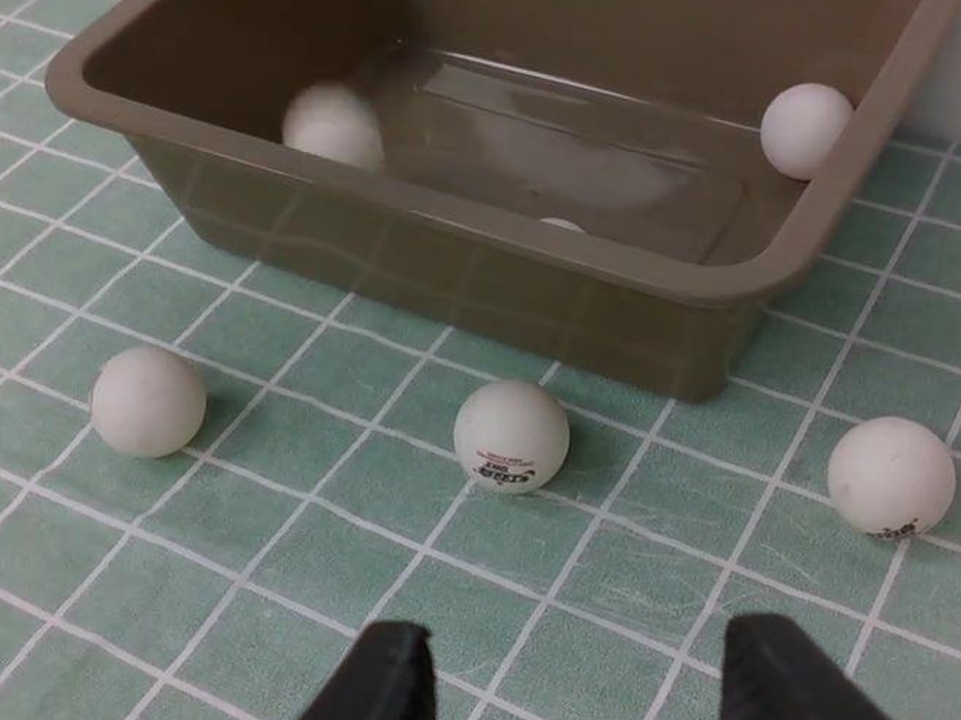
[INFO] the plain ball @ (888, 465) grip opening: 39 mm.
[INFO] viewer distance to the plain ball @ (888, 465): 423 mm.
